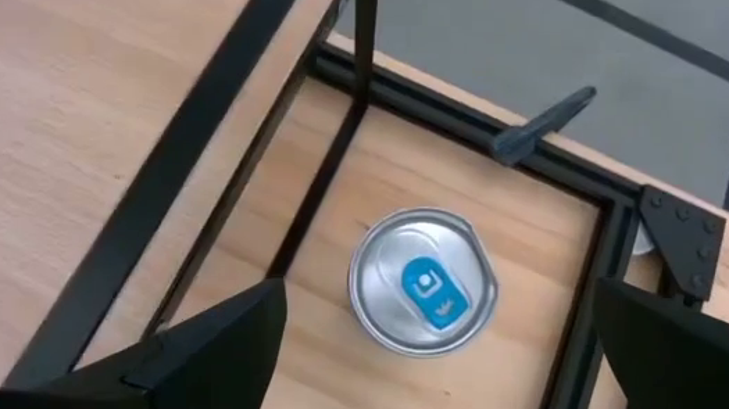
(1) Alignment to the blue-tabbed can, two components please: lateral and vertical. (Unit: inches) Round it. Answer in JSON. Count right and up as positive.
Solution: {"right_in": 0, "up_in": -1}
